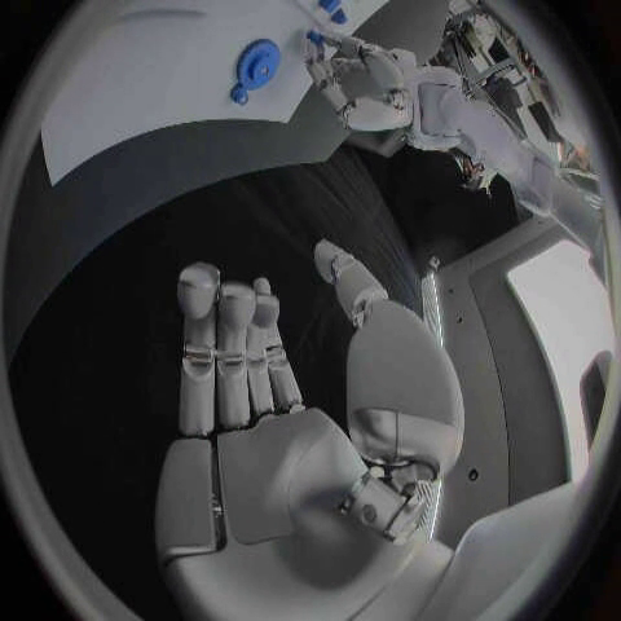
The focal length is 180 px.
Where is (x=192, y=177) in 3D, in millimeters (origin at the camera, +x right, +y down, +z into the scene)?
(-192, -178, 226)

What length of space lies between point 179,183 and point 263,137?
18.3cm

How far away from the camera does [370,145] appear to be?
3.400ft

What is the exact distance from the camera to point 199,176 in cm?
24.0

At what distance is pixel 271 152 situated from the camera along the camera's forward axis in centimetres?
35.1

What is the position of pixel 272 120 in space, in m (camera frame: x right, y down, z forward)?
(-0.063, -0.287, 0.254)

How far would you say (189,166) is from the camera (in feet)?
0.661

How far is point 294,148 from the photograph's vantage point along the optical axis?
41.2 cm

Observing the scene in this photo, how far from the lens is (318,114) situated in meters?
0.335

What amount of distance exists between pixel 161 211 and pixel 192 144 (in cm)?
10.5

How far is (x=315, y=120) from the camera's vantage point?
353 millimetres

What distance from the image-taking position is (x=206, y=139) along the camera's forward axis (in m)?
0.186

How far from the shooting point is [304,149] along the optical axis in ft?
1.510

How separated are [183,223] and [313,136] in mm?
418

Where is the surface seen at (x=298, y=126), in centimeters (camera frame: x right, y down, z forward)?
(-1.8, -35.1, 32.9)
